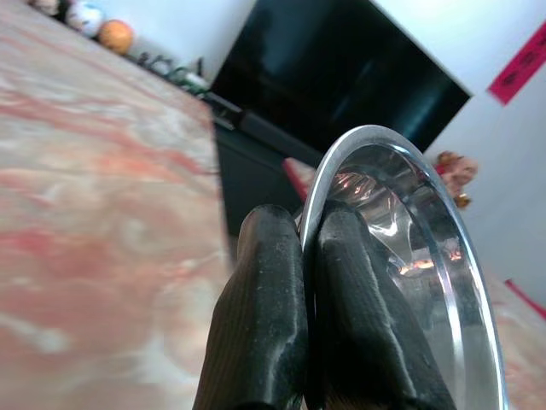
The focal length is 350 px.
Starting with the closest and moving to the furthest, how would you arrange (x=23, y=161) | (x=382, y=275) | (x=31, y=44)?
(x=382, y=275) < (x=23, y=161) < (x=31, y=44)

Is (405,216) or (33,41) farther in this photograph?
(33,41)

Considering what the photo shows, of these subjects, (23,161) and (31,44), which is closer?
(23,161)

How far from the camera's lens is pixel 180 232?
35.2 centimetres

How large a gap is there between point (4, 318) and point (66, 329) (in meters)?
0.032

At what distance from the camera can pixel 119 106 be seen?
516 millimetres

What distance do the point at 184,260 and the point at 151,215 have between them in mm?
64

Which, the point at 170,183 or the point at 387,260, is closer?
the point at 387,260

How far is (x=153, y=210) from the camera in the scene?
35.6 centimetres

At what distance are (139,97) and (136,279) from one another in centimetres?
43.0

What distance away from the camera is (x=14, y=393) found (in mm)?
169

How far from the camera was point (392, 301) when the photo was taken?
0.198 feet

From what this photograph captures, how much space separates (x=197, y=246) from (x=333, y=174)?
0.898 feet

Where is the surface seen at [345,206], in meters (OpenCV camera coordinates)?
(0.019, 0.000, 0.094)

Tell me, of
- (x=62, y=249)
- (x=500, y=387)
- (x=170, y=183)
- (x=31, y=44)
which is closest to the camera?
(x=500, y=387)

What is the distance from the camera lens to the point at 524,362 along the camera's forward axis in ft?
1.971

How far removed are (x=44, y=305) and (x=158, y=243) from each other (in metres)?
0.114

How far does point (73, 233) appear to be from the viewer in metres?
0.272

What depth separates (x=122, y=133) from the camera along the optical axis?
45.3 centimetres

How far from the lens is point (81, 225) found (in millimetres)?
282

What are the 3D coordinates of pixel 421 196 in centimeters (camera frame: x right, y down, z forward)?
(7.5, -0.4, 17.5)

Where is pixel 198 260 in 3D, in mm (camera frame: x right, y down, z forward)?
(-74, 53, 332)

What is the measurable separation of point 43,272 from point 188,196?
206mm
